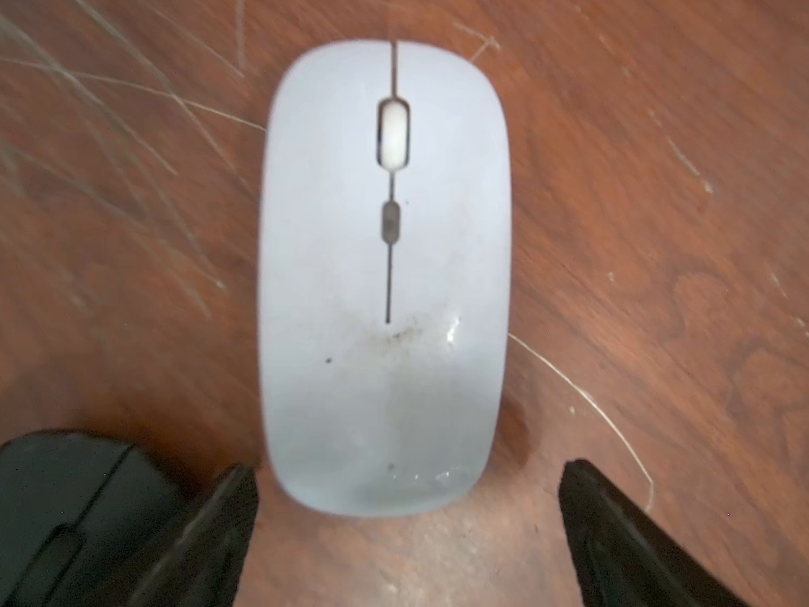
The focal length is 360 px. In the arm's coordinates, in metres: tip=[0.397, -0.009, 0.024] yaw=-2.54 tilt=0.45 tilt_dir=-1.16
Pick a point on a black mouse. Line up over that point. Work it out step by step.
Black mouse: at (68, 522)
Spot straight below the gripper: (413, 485)
Offset right in the image ~ -0.080 m
Offset up in the image ~ -0.002 m
Image right, in the arm's axes = (cos(yaw), sin(yaw)) = (cos(-2.54), sin(-2.54)) = (-0.824, -0.566)
Image up, in the arm's axes = (-sin(yaw), cos(yaw)) = (0.566, -0.824)
Move = offset right * image right + offset up * image up = -0.080 * (-0.824, -0.566) + (-0.002) * (0.566, -0.824) = (0.065, 0.047) m
New position = tip + move = (0.397, -0.009) + (0.065, 0.047) = (0.462, 0.038) m
Distance to move = sqrt(0.065**2 + 0.047**2) = 0.080 m
Lined up already (within 0.02 m)? 0.080 >= 0.02, so no
